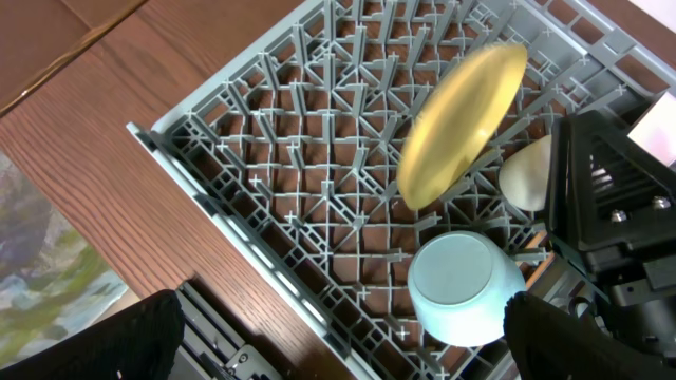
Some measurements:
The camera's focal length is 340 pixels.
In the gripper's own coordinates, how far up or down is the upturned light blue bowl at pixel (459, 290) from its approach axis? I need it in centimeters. Down by 16 centimeters
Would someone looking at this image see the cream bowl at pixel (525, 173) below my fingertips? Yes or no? No
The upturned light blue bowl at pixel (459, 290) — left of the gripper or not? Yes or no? No
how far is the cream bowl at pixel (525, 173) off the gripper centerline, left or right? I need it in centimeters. Right by 20 centimeters
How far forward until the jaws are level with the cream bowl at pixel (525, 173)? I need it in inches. 11 inches
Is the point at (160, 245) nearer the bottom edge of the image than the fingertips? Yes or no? No
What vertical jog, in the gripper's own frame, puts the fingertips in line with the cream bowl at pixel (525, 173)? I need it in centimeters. Down by 7 centimeters
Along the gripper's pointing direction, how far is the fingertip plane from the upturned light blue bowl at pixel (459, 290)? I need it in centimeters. 18 centimeters
